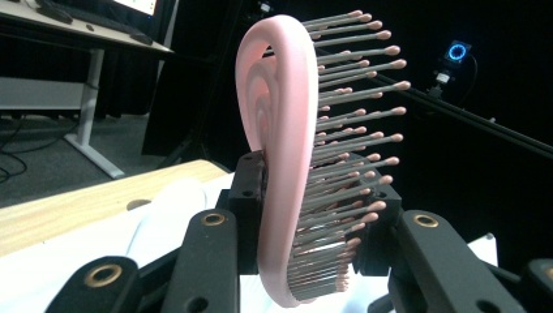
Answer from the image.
### Give me the depth of the spot at pixel <5, 184>. Roughly is fine.
The depth at the spot at pixel <5, 184> is 1.23 m.

### Does the spot at pixel <502, 236> or the spot at pixel <231, 93> sit farther from the camera?
Out of the spot at pixel <502, 236> and the spot at pixel <231, 93>, the one further from the camera is the spot at pixel <231, 93>.

### What is the direct line distance between the spot at pixel <502, 236> and the spot at pixel <5, 184>? Roughly is fine.
The direct distance between the spot at pixel <502, 236> and the spot at pixel <5, 184> works out to 2.07 m.

### Is it the spot at pixel <369, 260> or the spot at pixel <478, 181> that's farther from the camera?
Given the spot at pixel <369, 260> and the spot at pixel <478, 181>, the farther one from the lens is the spot at pixel <478, 181>.

### What is the distance between the camera and the spot at pixel <491, 108>? Roughly is fine.
The camera is separated from the spot at pixel <491, 108> by 1.07 m.

### Between the spot at pixel <491, 108> and the spot at pixel <478, 181>, what's the distance? Roughly is fine.
The direct distance between the spot at pixel <491, 108> and the spot at pixel <478, 181> works out to 0.29 m.

### How far does the spot at pixel <138, 183> lie from the point of view of this shot? Roughly is fine.
The estimated depth of the spot at pixel <138, 183> from the camera is 0.50 m.

